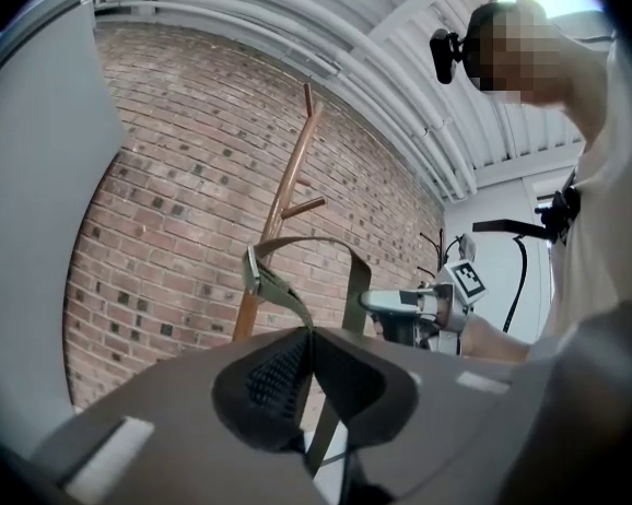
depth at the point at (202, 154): 19.8 in
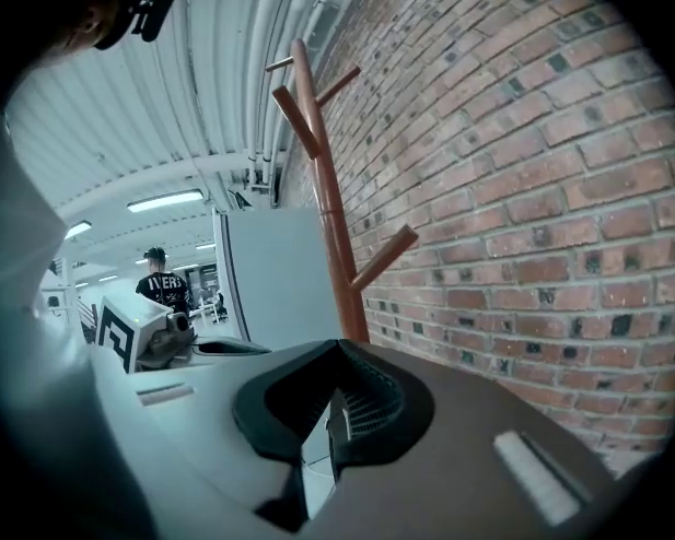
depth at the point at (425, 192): 15.3 in
